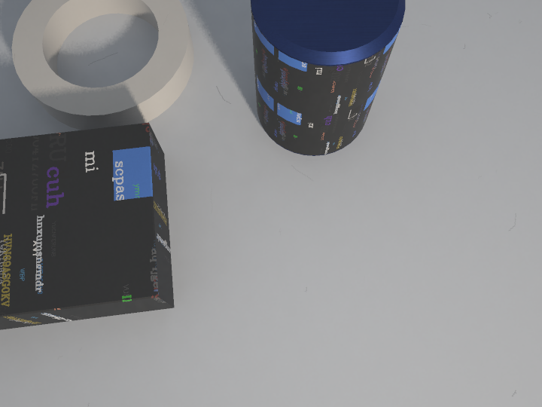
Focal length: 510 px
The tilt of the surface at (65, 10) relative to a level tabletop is 90°.
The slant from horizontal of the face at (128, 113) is 89°.
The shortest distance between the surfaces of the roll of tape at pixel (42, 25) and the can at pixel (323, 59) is 5.0 cm.
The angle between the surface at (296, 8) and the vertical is 90°.
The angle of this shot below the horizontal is 72°.
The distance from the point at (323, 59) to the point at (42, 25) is 21.1 cm.
